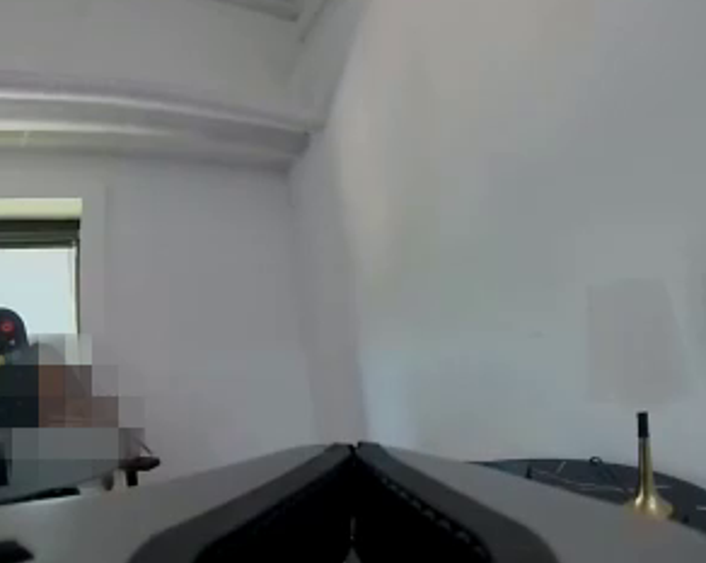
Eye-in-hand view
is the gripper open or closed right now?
The gripper looks closed, with its two fingertips meeting at the bottom center.

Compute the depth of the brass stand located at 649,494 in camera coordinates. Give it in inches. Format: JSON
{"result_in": 15.5}

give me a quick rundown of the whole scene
The view is mostly plain white walls meeting in a corner, with a white beam near the ceiling and part of a window on the left. Dark gripper fingers point in from the bottom, and a gold, flared object with a thin dark-topped stem stands on a dark surface at the lower right. A pixelated area covers part of the lower left, next to some dark equipment.

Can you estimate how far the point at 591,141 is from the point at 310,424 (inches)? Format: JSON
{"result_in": 65.3}

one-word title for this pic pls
Workspace

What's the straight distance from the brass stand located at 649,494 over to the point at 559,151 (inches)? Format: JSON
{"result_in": 26.1}

